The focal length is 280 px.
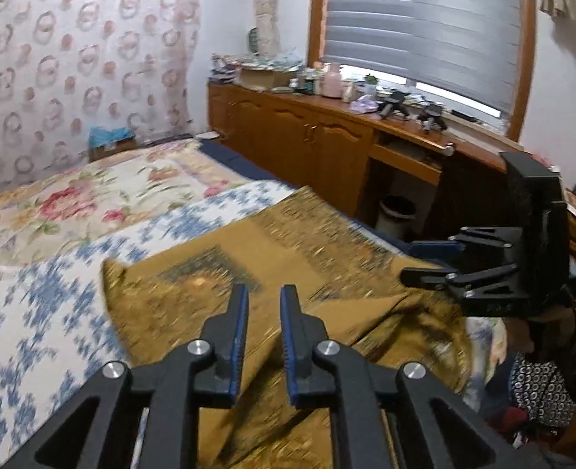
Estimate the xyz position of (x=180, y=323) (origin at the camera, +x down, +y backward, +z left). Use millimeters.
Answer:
(85, -242, 100)

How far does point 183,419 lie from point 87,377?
244 millimetres

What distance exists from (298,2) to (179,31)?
932 millimetres

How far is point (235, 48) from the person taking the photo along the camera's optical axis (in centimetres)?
204.7

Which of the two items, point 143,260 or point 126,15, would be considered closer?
point 143,260

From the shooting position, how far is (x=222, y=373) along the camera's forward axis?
7.1 centimetres

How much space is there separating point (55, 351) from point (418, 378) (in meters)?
0.327

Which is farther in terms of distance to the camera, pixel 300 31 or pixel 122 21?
pixel 300 31

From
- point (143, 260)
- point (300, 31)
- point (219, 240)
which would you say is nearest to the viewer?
point (143, 260)

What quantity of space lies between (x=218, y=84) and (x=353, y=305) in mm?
2217

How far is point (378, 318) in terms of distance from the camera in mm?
244

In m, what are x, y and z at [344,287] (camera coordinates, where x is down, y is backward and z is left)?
(0.064, -0.330, -0.068)

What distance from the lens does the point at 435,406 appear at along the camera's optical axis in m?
0.058

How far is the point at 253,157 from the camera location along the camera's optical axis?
2027 mm

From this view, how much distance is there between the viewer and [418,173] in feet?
3.944

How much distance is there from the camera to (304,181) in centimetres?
175.0

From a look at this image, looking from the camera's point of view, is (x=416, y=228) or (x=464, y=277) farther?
(x=416, y=228)

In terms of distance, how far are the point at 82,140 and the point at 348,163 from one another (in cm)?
180.5

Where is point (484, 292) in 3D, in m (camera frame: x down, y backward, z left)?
(0.047, -0.177, -0.155)

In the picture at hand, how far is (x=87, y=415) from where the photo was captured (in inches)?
1.86

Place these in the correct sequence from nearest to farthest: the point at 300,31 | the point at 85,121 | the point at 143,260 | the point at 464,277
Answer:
1. the point at 464,277
2. the point at 143,260
3. the point at 85,121
4. the point at 300,31

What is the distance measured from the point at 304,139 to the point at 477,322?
148.2cm

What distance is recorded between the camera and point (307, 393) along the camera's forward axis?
67mm
